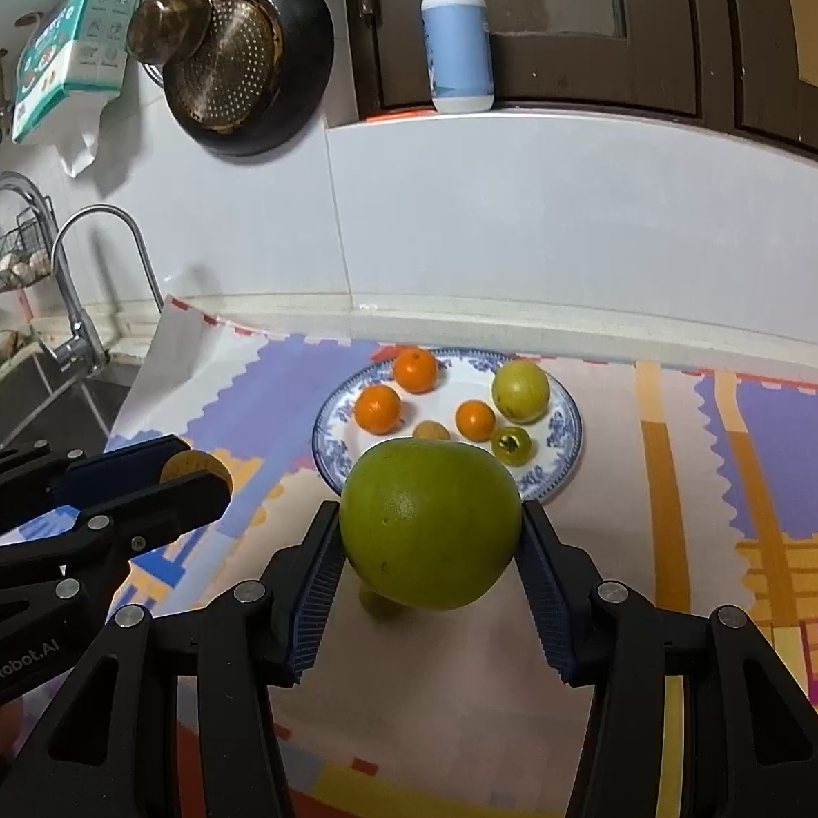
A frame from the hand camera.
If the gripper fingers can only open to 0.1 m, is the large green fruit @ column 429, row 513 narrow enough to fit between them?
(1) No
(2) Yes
(2) Yes

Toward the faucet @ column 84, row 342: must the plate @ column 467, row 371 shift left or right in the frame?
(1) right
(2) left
(2) left

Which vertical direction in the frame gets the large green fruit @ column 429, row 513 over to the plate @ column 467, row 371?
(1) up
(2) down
(1) up

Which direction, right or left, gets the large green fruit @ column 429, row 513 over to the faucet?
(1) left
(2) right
(1) left

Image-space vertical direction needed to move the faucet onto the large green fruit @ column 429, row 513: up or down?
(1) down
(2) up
(1) down

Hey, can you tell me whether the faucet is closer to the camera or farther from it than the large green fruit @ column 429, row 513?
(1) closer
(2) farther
(2) farther

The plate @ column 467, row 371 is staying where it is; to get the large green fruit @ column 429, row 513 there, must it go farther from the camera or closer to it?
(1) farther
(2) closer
(1) farther

